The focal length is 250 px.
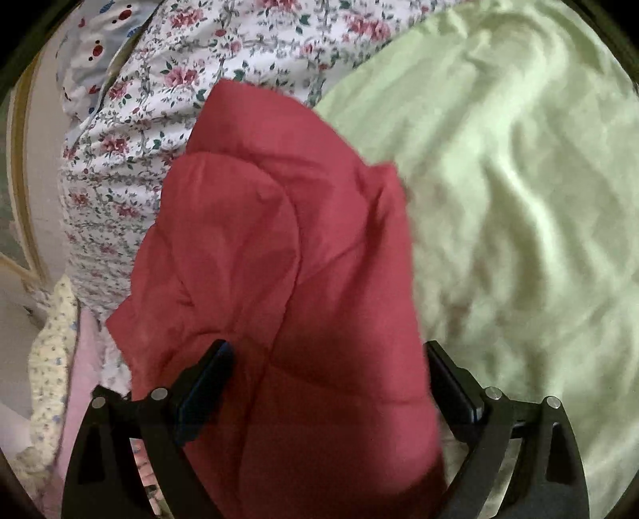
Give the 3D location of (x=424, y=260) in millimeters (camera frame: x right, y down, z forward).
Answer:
(52, -7, 121)

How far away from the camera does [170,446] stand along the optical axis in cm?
4.4

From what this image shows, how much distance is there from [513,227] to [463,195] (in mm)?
32

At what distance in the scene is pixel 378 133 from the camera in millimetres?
163

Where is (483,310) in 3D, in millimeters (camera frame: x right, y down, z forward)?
(71, 16, 92)

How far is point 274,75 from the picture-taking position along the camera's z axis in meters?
0.204

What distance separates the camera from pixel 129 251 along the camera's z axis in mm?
388

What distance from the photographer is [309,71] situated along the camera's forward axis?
204mm

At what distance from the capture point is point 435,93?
13.1 cm

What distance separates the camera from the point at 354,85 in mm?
202

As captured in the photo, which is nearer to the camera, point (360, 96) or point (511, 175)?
point (511, 175)

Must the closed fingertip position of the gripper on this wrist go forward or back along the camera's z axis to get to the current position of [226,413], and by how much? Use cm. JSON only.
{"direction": "back", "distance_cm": 4.0}

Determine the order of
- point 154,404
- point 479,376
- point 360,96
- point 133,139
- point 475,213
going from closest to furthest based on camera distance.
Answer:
1. point 154,404
2. point 479,376
3. point 475,213
4. point 360,96
5. point 133,139

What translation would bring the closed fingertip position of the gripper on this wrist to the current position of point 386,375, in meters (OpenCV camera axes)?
(0.021, 0.000, -0.048)

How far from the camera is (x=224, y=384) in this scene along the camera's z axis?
96 mm

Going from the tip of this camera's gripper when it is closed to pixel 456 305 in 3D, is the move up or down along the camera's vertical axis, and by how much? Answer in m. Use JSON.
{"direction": "up", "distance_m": 0.021}

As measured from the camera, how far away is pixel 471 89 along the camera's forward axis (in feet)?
0.358

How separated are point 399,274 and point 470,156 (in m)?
0.083

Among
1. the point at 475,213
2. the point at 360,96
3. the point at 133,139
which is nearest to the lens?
the point at 475,213

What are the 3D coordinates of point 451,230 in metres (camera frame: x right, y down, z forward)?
(0.065, -0.022, 0.112)

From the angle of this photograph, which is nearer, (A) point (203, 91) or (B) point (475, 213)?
(B) point (475, 213)

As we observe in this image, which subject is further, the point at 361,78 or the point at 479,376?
the point at 361,78

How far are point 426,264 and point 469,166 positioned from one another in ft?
0.199

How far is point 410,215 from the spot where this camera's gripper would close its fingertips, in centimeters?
8.4

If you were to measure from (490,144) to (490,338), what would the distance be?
0.104 meters

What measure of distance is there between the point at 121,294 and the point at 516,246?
0.777 m

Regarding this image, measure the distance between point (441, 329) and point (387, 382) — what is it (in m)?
0.043
